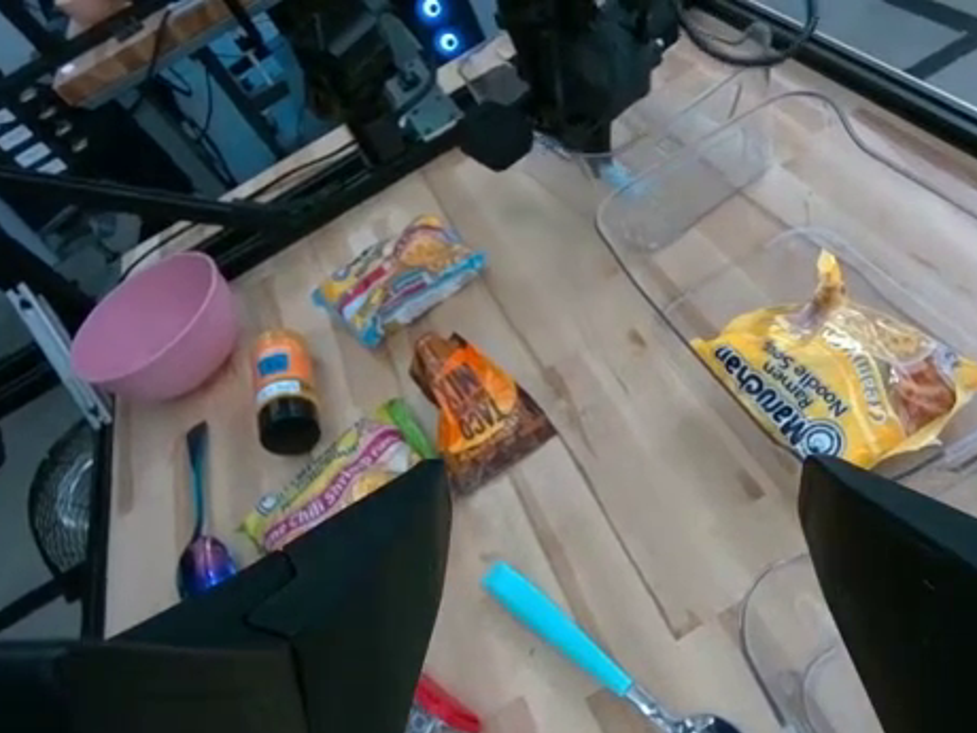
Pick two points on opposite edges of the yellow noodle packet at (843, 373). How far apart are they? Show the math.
Actual span ≈ 11.9 cm
Endpoints: (763, 308), (929, 444)
Span in the image = √((929 - 763)² + (444 - 308)²) = 215 px
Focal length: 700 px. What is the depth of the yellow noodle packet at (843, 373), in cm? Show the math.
Depth = focal length · actual span / span in the image = 700 · 11.9 / 215 = 38.7 cm
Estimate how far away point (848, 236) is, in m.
0.493
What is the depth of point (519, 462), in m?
0.473
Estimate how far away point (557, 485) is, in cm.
45.1
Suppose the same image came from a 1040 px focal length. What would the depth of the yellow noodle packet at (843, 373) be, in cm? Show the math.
Depth = focal length · actual span / span in the image = 1040 · 11.9 / 215 = 57.6 cm
